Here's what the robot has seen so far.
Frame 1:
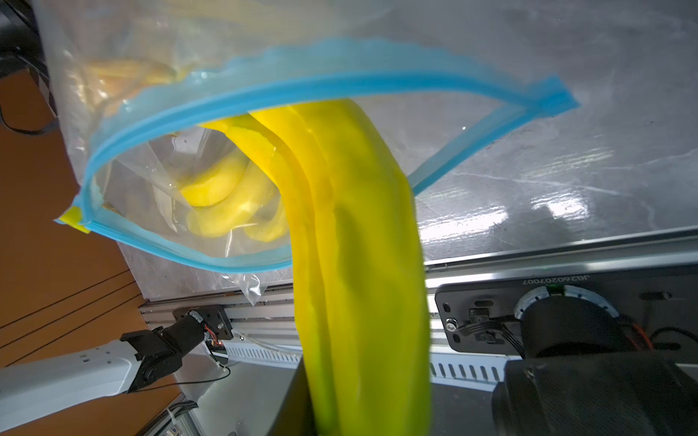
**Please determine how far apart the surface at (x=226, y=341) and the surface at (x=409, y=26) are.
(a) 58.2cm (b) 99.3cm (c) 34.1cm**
a

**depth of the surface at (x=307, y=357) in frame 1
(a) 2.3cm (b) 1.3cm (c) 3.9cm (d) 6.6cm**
d

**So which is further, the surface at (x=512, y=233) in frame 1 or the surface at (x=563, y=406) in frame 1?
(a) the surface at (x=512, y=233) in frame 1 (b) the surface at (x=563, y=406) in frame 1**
a

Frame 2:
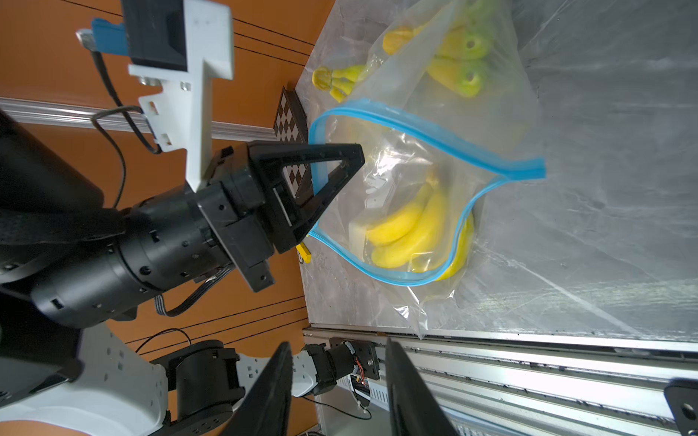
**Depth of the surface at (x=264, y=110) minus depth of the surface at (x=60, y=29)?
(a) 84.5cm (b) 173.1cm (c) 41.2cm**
c

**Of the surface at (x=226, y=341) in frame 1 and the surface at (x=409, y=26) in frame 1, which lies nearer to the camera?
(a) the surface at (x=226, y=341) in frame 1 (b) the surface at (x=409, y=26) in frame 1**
b

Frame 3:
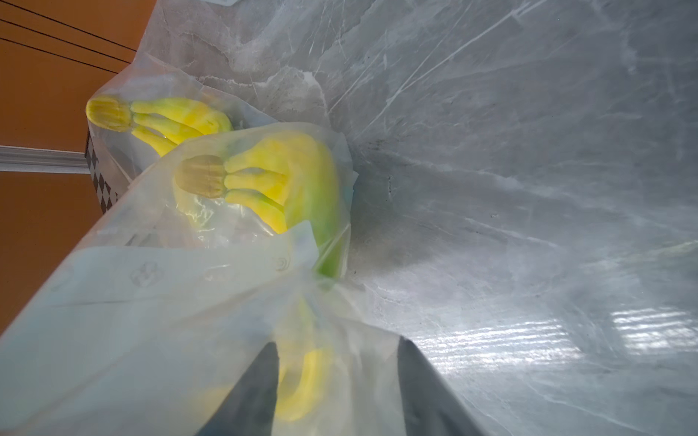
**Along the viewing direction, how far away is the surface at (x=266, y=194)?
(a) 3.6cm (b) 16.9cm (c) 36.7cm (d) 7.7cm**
b

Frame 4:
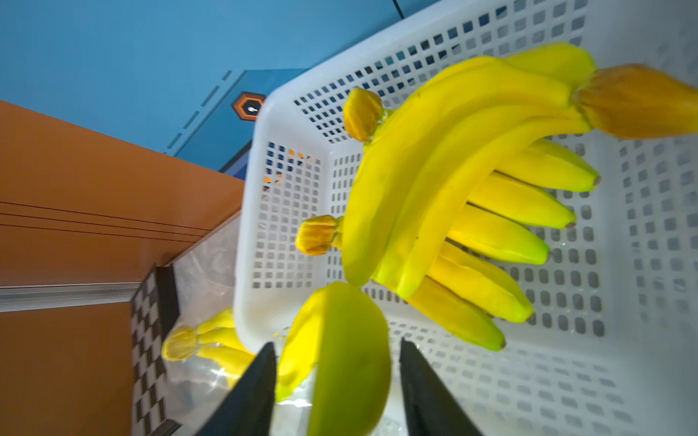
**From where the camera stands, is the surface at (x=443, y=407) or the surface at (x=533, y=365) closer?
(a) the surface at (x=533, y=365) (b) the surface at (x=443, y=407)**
b

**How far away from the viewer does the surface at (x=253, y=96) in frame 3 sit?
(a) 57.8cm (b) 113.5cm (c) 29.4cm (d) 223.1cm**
c

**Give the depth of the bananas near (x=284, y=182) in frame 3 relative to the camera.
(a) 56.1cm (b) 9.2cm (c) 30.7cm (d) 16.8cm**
d

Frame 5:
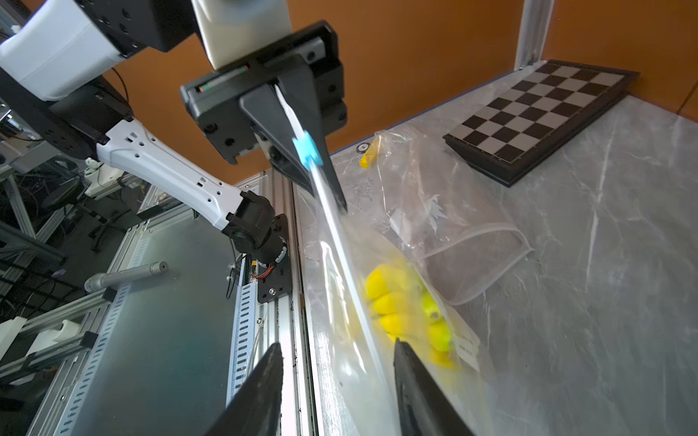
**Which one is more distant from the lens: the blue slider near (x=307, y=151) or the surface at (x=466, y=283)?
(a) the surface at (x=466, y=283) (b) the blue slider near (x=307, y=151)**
a

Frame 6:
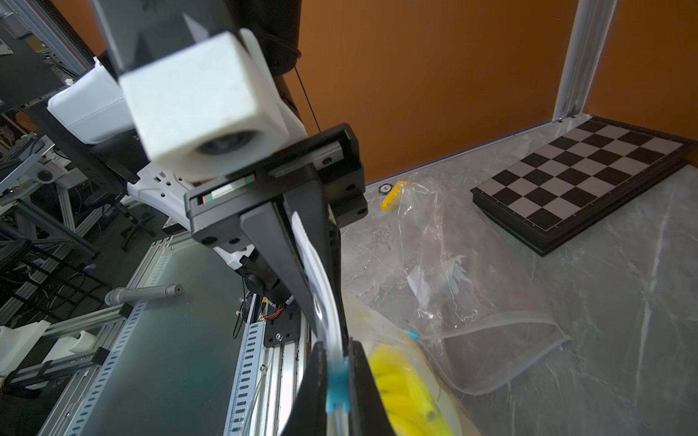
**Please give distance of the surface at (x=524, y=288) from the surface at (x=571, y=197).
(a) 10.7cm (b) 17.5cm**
b

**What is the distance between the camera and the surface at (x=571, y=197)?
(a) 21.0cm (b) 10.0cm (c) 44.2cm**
c

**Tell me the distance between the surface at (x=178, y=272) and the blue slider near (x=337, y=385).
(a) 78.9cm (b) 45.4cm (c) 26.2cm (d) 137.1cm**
a

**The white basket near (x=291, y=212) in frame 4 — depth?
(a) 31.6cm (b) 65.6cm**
a

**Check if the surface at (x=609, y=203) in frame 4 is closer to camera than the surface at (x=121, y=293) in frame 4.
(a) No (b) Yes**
b

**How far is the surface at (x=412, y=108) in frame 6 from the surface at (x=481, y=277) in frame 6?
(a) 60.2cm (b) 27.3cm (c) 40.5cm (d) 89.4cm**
c

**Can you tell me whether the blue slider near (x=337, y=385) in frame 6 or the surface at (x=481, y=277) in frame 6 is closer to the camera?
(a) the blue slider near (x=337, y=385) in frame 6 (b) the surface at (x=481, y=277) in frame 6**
a

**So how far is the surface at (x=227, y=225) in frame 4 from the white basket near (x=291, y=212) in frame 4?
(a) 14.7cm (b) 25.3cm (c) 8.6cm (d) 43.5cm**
b

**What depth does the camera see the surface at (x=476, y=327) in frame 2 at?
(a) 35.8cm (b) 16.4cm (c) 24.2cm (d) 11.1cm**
a

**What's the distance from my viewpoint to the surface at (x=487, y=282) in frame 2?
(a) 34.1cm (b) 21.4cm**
a

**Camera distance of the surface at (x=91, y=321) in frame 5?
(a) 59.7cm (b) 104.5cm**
a

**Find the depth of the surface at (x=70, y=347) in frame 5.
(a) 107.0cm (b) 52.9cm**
b

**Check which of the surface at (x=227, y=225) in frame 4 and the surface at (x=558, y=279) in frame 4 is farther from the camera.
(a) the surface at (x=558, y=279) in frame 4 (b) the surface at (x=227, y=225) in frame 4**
b

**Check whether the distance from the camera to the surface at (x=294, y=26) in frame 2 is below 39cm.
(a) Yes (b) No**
b

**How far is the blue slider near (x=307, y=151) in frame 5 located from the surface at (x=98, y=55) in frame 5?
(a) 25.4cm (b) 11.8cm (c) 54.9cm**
a

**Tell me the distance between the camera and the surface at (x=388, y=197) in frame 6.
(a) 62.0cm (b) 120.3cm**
a

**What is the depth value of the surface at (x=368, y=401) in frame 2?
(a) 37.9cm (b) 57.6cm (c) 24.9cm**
b

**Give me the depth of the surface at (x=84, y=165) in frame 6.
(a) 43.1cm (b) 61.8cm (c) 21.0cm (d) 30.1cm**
d

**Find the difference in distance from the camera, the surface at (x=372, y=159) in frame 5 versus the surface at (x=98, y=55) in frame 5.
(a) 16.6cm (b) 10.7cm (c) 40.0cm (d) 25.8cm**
c

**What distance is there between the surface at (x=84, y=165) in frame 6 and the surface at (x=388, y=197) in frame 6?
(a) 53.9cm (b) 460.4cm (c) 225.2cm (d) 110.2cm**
a

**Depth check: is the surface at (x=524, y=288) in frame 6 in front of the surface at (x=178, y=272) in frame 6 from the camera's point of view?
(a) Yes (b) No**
a

